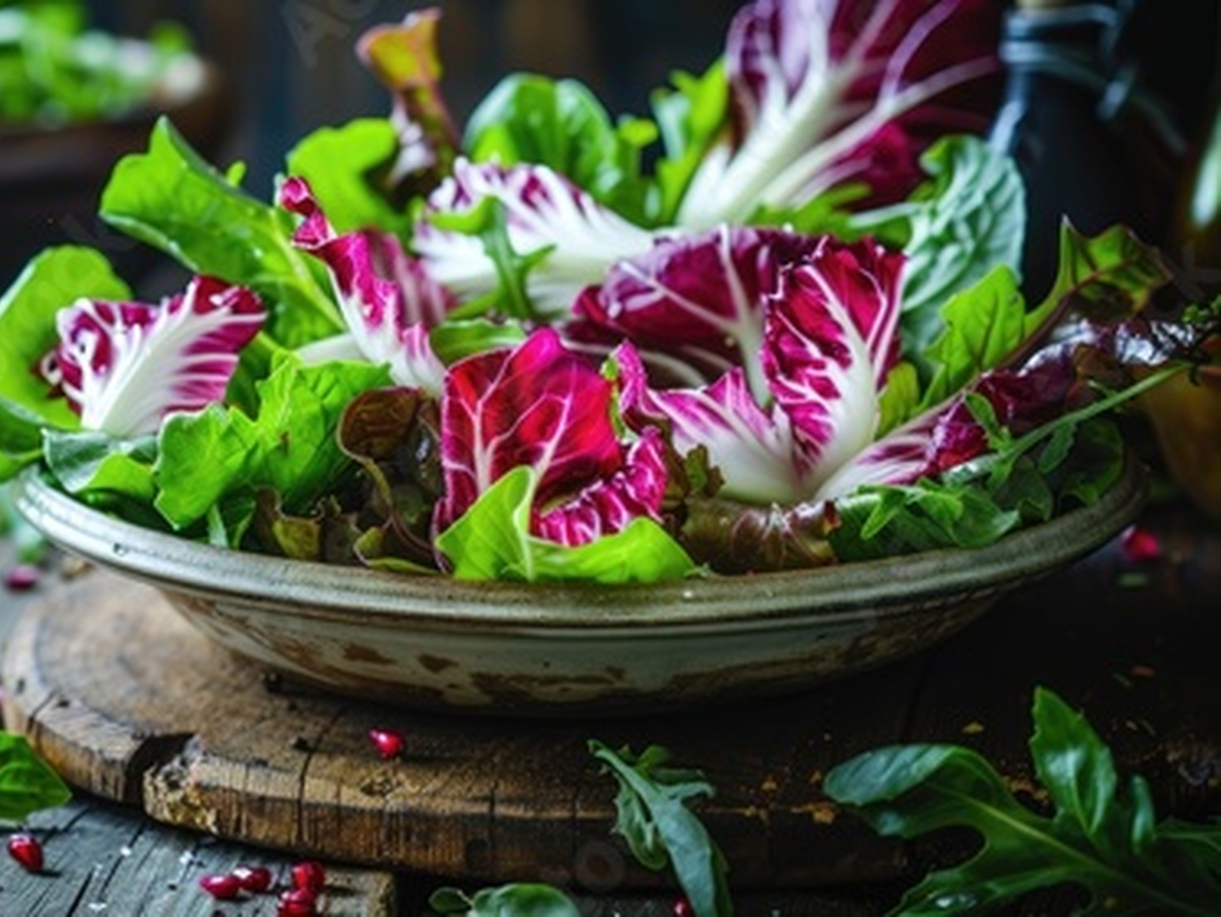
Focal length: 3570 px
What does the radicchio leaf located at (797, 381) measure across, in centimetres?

Roughly 6.9 centimetres.

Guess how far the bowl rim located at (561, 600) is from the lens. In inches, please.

Roughly 32.6 inches.

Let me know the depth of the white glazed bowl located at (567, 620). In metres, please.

Roughly 0.823 metres.

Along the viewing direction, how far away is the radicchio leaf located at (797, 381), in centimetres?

Roughly 88.2 centimetres.

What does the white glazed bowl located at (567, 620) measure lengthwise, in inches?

Roughly 10.3 inches.

